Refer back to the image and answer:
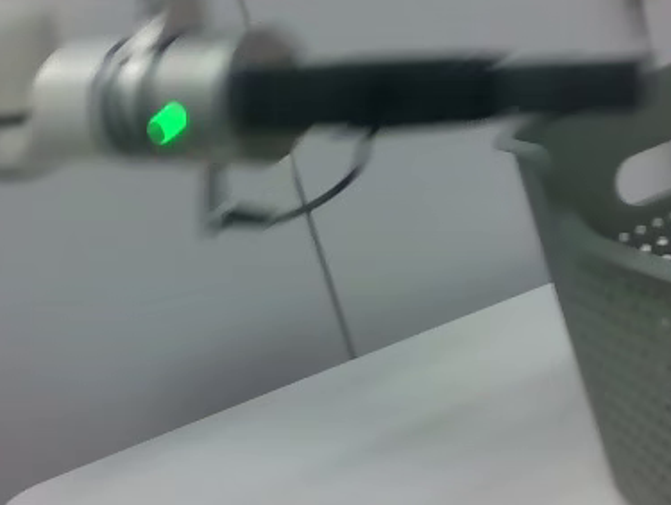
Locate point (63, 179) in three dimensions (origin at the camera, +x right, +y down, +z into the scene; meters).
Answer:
(-0.217, -0.058, 0.854)

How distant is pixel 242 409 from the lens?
2.677 ft

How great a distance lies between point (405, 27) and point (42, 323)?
0.378 m

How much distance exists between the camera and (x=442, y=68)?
1.533ft

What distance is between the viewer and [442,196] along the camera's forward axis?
90.7 cm

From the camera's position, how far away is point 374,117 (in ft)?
1.551

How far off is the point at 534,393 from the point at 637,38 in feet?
1.121

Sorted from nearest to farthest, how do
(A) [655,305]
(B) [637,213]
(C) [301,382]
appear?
(A) [655,305]
(B) [637,213]
(C) [301,382]

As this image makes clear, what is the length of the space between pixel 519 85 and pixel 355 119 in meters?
0.071

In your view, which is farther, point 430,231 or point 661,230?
point 430,231

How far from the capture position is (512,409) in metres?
0.684

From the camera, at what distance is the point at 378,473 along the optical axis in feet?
2.153

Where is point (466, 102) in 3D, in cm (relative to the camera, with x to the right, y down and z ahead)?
(5.5, -6.4, 46.7)

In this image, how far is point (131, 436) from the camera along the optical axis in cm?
90.6

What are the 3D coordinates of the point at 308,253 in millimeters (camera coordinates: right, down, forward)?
(-22, 1, 900)

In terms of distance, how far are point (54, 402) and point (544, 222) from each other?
0.525 meters

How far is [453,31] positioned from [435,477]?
391 mm

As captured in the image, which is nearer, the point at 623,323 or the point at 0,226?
the point at 623,323

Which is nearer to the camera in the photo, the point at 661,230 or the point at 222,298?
the point at 661,230

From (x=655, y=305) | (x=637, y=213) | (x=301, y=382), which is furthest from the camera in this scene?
(x=301, y=382)

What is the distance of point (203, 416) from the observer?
0.912 meters

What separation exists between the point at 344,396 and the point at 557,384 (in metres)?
0.156

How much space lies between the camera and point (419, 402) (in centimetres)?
73.5
